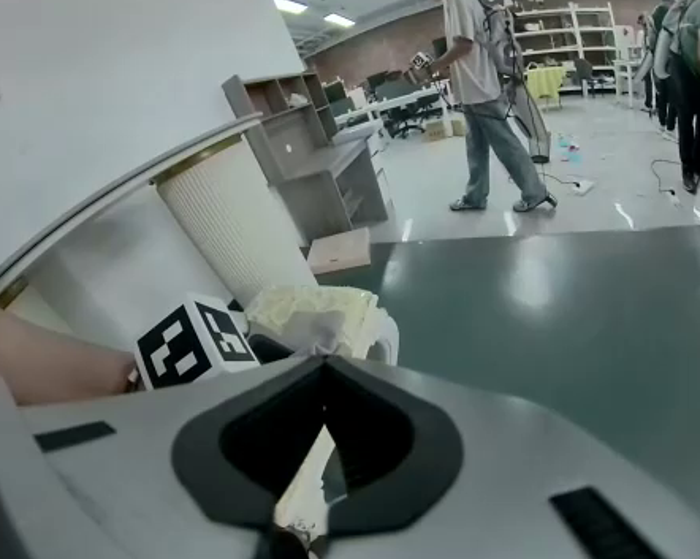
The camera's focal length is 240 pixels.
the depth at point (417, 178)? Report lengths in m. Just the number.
2.4
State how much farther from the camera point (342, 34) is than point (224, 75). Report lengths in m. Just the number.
2.6
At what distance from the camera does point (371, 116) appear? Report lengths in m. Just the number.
3.2
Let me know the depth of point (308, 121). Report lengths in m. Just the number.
1.5
